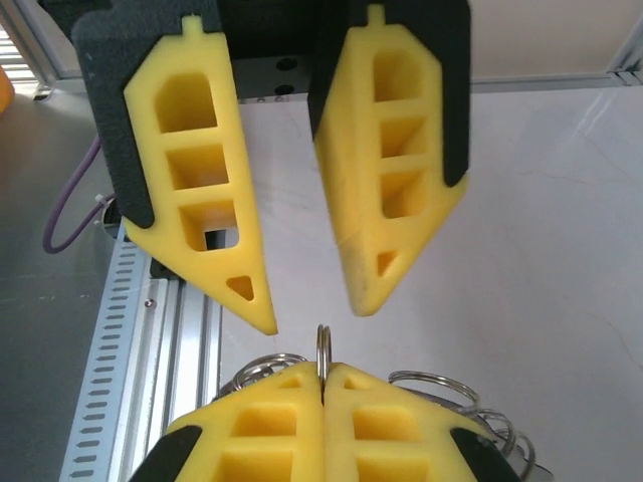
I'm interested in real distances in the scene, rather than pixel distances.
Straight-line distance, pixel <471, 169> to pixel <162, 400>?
468 mm.
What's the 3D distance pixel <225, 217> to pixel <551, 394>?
404 mm.
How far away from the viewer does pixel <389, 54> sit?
81 mm.
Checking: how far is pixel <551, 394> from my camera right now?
373 mm.
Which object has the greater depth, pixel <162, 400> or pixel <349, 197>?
Pixel <162, 400>.
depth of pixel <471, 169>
541 mm.
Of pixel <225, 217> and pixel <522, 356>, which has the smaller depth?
Pixel <225, 217>.
